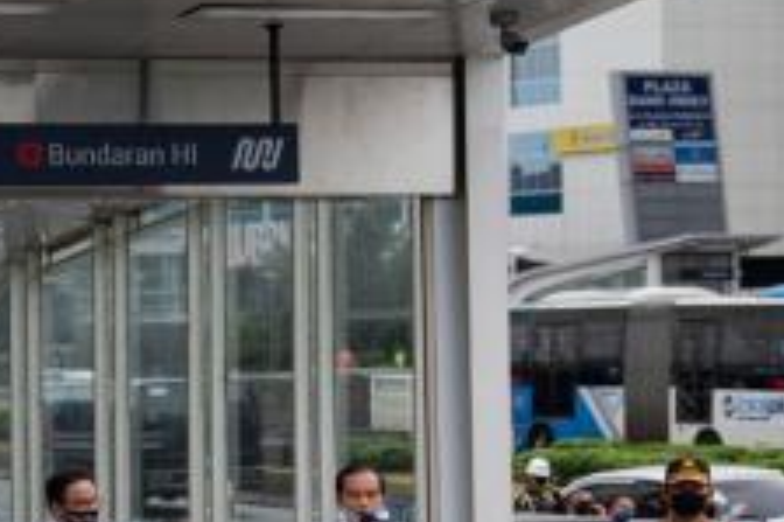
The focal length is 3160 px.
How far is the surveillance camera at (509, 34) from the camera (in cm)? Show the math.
Endpoints: (500, 7), (519, 55)
True size ~ 24.2 cm
Apparent size = sqrt((519 - 500)**2 + (55 - 7)**2) = 52 px
Depth = focal length * true size / apparent size = 3160 * 24.2 / 52 = 1470.6 cm
